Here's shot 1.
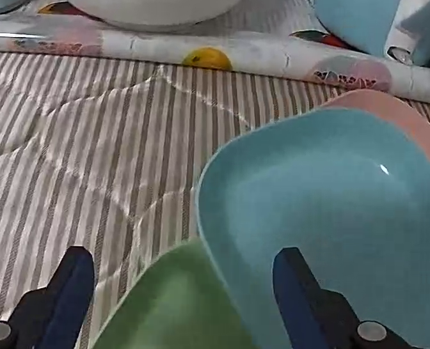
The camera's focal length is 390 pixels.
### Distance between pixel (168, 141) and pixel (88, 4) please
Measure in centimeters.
12.7 cm

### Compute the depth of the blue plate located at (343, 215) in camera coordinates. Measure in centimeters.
19.6 cm

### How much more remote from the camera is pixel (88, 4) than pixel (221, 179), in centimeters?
8.8 cm

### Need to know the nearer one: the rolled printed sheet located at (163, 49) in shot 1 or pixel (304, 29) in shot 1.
the rolled printed sheet located at (163, 49) in shot 1

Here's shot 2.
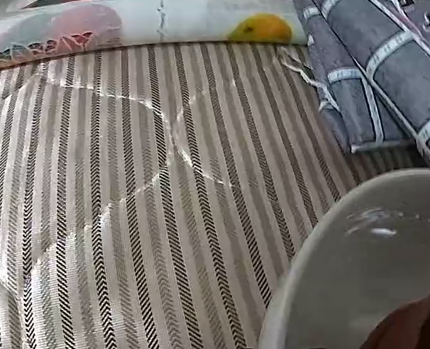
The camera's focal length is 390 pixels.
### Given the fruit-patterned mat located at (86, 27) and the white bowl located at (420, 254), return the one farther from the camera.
the fruit-patterned mat

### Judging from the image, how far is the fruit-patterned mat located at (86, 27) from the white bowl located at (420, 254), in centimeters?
20.0 cm

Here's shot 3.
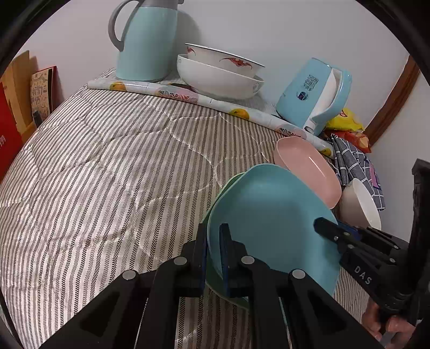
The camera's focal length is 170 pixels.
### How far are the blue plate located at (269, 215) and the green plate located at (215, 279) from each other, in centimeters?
8.6 cm

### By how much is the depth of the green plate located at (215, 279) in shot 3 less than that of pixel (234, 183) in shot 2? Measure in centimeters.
7.7 cm

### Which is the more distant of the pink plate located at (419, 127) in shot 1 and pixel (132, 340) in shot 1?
the pink plate located at (419, 127) in shot 1

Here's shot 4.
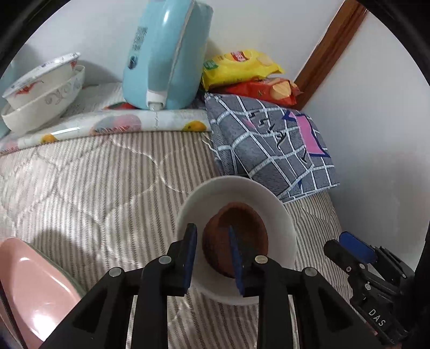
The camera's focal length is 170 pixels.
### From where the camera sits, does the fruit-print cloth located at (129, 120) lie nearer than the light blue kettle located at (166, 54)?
no

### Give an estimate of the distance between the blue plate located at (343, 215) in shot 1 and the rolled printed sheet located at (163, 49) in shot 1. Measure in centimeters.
18.5 cm

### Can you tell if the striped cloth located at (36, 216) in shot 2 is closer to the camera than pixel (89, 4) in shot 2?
yes

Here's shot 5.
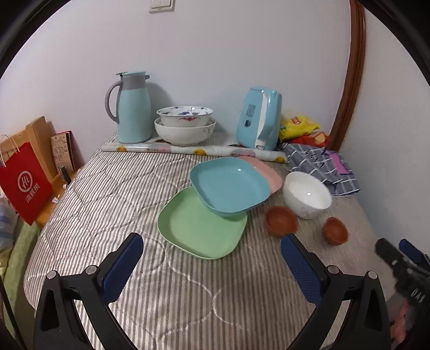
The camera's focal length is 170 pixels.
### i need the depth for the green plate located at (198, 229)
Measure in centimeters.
29.0 cm

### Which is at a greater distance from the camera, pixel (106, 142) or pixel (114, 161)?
pixel (106, 142)

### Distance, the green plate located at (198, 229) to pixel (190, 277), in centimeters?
9.1 cm

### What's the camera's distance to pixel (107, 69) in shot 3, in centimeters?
30.6 cm

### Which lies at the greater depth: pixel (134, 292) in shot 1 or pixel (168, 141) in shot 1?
pixel (168, 141) in shot 1

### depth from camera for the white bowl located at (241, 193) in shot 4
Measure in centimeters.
17.5 cm

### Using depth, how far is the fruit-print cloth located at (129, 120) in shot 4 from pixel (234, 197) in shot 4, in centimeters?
17.9 cm

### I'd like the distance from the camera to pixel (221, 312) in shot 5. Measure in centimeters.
18.8 cm

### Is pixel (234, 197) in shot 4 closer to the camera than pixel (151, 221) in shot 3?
no

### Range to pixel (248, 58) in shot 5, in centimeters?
44.2 cm

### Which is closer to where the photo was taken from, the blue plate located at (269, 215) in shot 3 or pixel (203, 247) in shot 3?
pixel (203, 247) in shot 3

